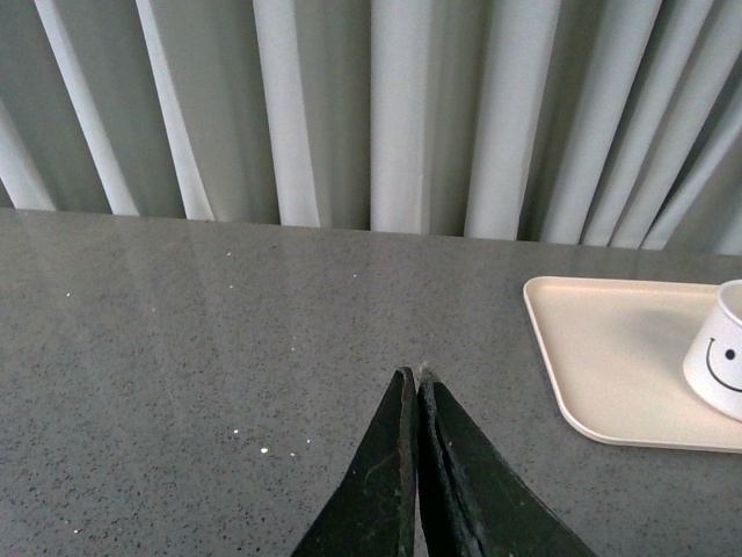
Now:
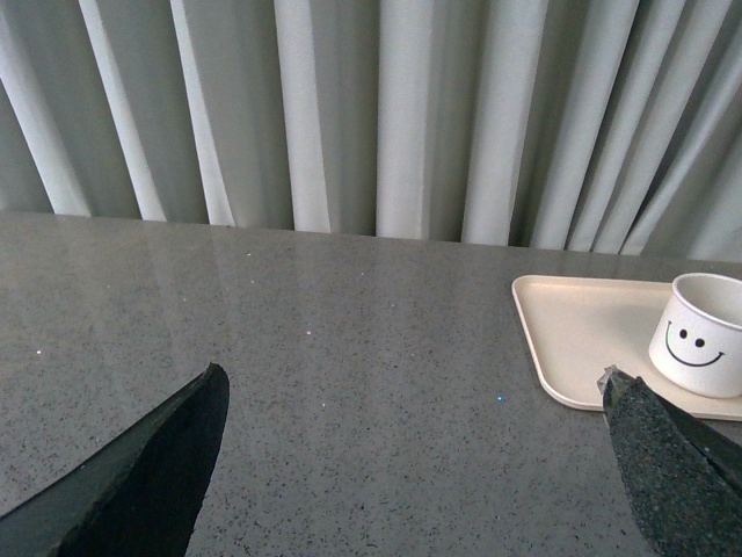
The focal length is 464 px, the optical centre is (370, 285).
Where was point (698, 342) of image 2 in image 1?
out of view
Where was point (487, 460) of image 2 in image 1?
hidden
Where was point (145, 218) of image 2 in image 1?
[115, 212]
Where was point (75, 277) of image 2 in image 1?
[32, 284]
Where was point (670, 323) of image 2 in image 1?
[713, 340]
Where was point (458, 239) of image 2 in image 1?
[461, 233]
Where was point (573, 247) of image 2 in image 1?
[588, 241]
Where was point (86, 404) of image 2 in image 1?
[28, 444]
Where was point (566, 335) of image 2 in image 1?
[586, 349]
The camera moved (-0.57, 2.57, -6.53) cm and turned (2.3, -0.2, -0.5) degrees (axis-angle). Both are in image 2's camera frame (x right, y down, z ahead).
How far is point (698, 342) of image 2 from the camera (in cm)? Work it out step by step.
Same point in image 1: out of view, so can't triangulate
Depth ≈ 40.4 cm
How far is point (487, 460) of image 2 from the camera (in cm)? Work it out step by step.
Same point in image 1: hidden, so can't triangulate
Depth ≈ 36.3 cm
